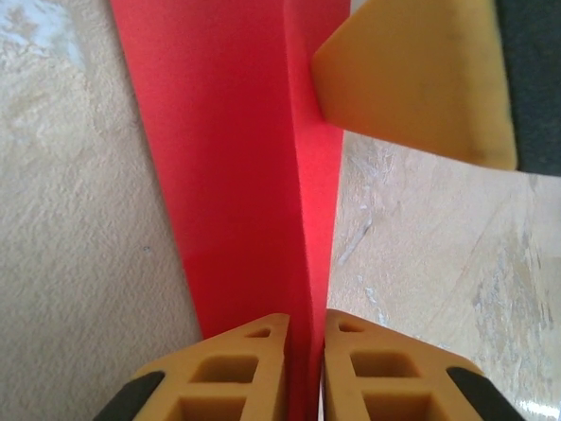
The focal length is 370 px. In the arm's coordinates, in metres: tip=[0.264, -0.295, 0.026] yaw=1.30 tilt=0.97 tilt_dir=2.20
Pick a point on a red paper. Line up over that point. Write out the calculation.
Red paper: pixel (219, 40)
Spot straight below the gripper: (302, 326)
Error right in the picture ≈ -0.029 m
Error up in the picture ≈ 0.070 m
Picture right, in the arm's axes = (cos(yaw), sin(yaw)) = (cos(1.30), sin(1.30)) = (0.267, 0.964)
Picture up, in the arm's axes = (-sin(yaw), cos(yaw)) = (-0.964, 0.267)
Move = error right * picture right + error up * picture up = -0.029 * (0.267, 0.964) + 0.070 * (-0.964, 0.267) = (-0.075, -0.009) m
New position = tip + move = (0.264, -0.295) + (-0.075, -0.009) = (0.189, -0.304) m
Length of the move = sqrt((-0.075)^2 + (-0.009)^2) = 0.076 m
Lined up before moving (within 0.02 m)? 0.076 >= 0.02, so no
